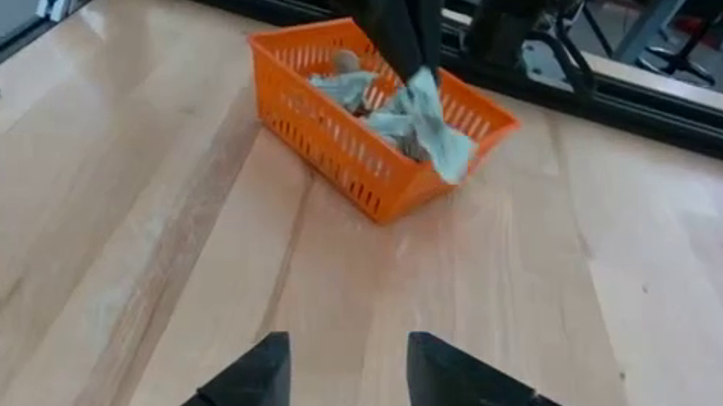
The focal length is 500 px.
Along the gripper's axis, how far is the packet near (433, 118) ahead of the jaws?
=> The packet near (433, 118) is 13.4 centimetres ahead.
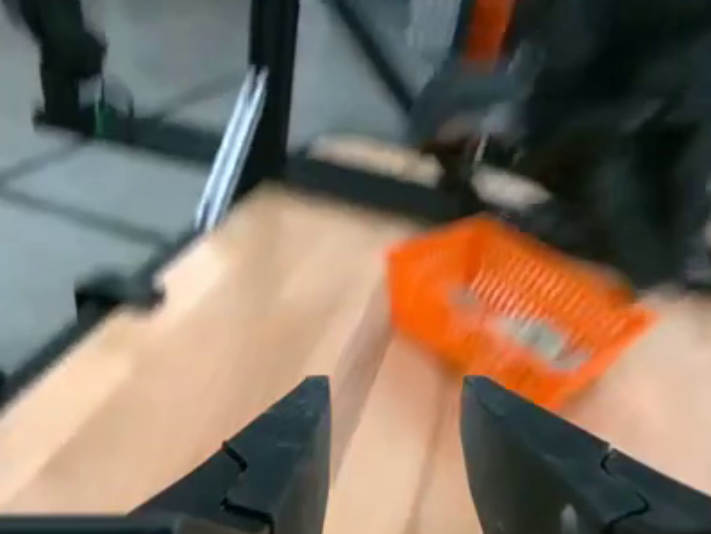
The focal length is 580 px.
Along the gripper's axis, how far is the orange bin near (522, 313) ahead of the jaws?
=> The orange bin near (522, 313) is 30.4 centimetres ahead.
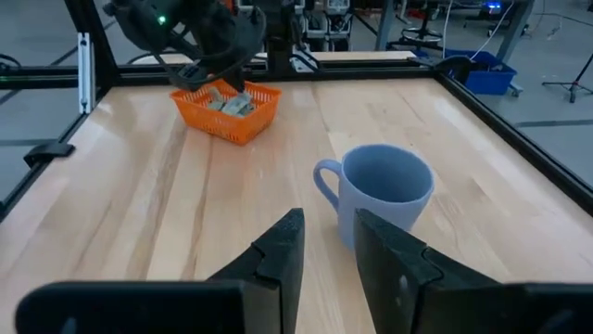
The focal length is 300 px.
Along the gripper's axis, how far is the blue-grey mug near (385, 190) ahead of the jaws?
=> The blue-grey mug near (385, 190) is 20.2 centimetres ahead.
